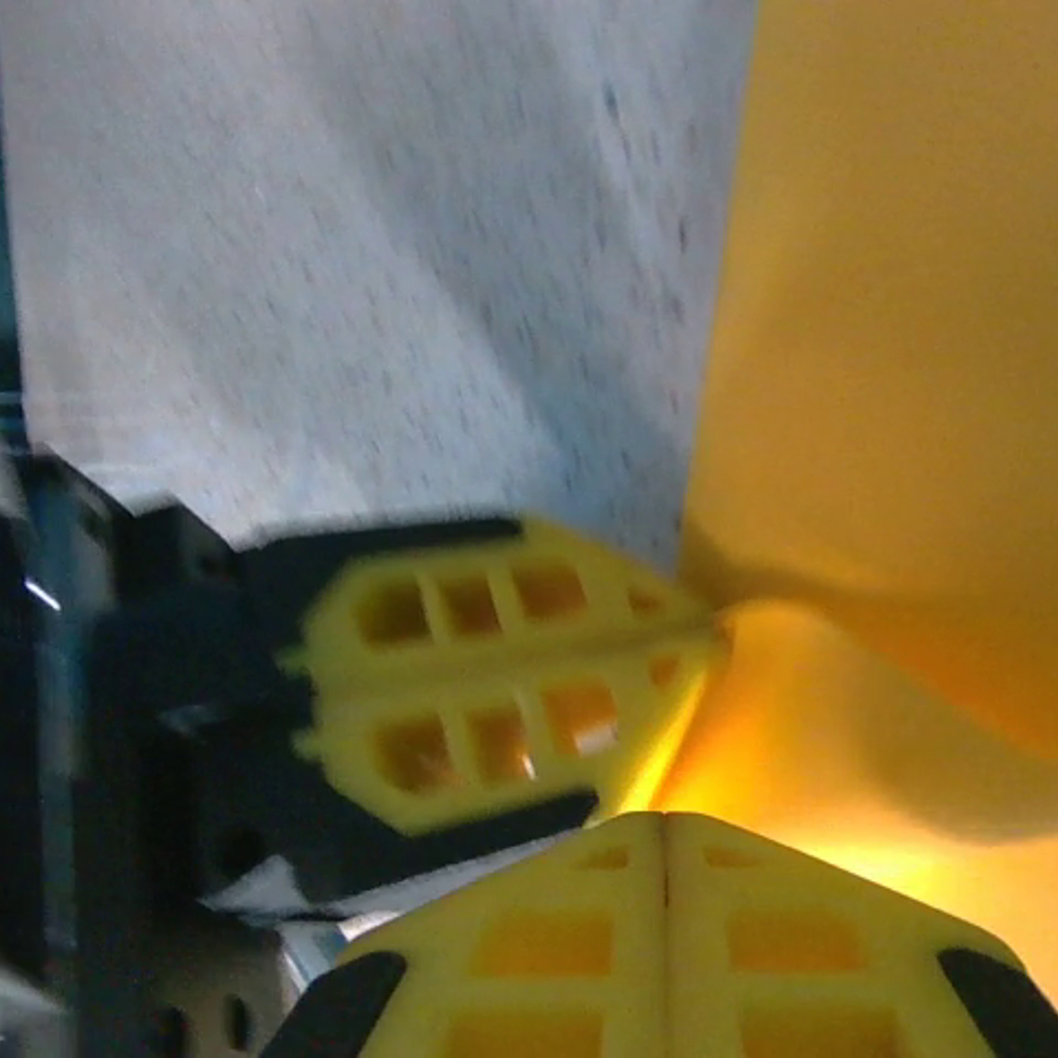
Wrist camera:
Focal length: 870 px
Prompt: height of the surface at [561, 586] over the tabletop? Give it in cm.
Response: 2.6

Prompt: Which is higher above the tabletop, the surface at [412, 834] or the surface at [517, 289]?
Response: surface at [412, 834]

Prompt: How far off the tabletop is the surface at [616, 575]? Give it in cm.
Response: 1.9

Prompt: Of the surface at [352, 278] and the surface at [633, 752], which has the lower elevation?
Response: surface at [352, 278]

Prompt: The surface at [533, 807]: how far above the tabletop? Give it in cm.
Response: 4.5

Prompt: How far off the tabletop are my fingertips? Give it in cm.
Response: 4.7

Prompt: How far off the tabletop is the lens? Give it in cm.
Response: 10.8

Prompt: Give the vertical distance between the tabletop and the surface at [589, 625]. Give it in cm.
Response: 2.7

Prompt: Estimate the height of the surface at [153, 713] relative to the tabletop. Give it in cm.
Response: 8.1

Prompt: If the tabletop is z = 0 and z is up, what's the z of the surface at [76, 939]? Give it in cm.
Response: 9.3

